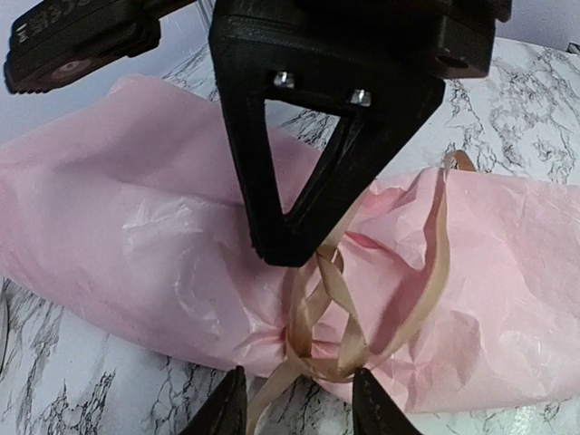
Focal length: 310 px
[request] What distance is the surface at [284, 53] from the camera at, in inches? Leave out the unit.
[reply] 2.6
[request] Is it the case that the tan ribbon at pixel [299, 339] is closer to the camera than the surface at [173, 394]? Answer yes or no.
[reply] yes
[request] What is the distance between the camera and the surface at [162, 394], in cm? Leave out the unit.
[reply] 15.3
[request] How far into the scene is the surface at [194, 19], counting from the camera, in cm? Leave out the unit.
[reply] 54.5
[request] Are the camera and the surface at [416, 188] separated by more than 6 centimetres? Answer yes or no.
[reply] yes
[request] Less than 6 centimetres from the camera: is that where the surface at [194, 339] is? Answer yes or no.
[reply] no
